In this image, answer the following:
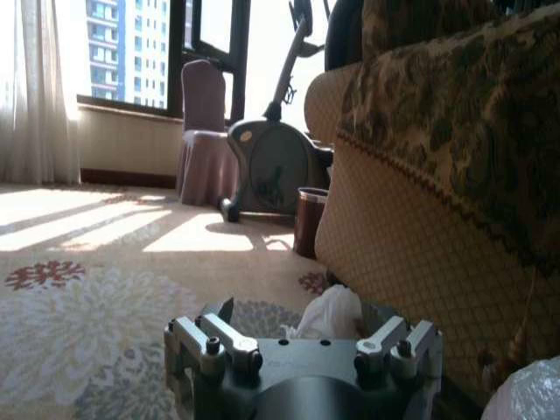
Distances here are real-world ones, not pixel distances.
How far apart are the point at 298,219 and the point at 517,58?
1.11 metres

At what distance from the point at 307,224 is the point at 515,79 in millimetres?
1066

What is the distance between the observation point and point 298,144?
2.17 m

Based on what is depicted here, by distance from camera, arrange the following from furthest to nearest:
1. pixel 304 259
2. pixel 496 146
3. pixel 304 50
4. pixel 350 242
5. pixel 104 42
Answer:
1. pixel 104 42
2. pixel 304 50
3. pixel 304 259
4. pixel 350 242
5. pixel 496 146

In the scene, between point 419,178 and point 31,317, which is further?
point 31,317

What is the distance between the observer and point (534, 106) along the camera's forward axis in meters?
0.43

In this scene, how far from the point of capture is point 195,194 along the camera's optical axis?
2.18 metres

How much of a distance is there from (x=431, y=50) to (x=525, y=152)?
293mm

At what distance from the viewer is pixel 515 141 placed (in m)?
0.44

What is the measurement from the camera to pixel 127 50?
2.49 meters

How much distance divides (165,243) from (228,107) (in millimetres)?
1730

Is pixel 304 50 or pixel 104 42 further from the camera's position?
pixel 104 42

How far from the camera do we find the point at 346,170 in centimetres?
113.2

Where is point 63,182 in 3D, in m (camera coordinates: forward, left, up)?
(2.259, 1.755, 0.184)

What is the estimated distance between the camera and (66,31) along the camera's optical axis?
2131 mm

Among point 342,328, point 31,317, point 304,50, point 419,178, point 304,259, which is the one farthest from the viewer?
point 304,50

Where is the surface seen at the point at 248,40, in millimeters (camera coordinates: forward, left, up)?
(2842, 351, 1294)

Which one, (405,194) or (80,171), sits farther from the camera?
(80,171)

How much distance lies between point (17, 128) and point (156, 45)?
1.15 metres

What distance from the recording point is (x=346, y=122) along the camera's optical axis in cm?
87.1

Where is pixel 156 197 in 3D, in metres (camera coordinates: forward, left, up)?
(2.228, 0.995, 0.093)

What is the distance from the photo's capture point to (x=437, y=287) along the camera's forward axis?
721 millimetres

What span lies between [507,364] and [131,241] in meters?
1.43
